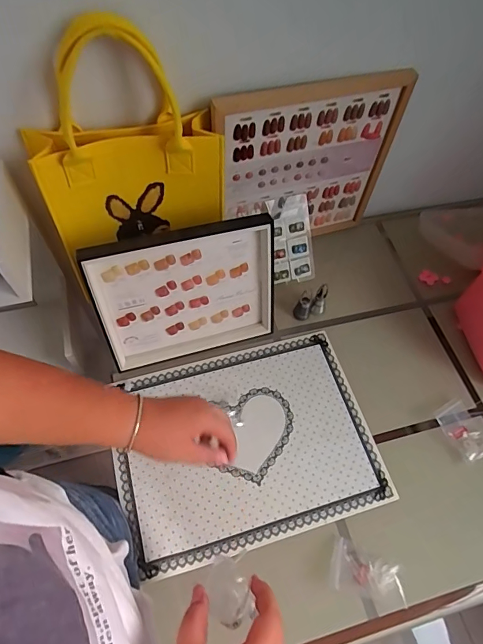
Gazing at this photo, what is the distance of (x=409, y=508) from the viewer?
24.06 inches

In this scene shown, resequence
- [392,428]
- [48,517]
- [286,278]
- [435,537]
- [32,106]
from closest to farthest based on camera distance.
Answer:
[48,517] → [32,106] → [435,537] → [392,428] → [286,278]

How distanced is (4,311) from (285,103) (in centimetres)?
66.6

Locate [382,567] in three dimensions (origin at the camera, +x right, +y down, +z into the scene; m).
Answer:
(0.191, 0.334, 0.565)

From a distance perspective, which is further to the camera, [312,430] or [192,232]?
[312,430]

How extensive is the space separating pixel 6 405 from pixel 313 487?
1.438 feet

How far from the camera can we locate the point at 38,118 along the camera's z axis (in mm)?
532

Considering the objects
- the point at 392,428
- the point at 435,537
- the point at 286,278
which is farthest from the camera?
the point at 286,278

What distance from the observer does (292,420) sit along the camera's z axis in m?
0.669

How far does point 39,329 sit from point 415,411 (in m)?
0.752

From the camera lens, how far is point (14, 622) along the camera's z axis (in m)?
0.216

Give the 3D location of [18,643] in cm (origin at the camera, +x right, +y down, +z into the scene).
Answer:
(-11.5, 16.5, 21.3)

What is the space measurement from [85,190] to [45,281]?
0.302 meters

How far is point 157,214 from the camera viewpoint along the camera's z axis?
657mm

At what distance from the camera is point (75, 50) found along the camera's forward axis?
45.2cm

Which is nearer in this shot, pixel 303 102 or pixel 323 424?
pixel 303 102

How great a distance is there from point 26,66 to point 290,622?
0.744 m

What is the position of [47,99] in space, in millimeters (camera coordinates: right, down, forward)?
(-235, -270, 504)

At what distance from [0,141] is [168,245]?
0.262 metres

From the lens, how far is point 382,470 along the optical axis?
637 millimetres

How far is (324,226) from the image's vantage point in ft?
2.791

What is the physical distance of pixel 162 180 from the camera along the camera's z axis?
0.609 metres

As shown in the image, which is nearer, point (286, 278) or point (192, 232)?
point (192, 232)
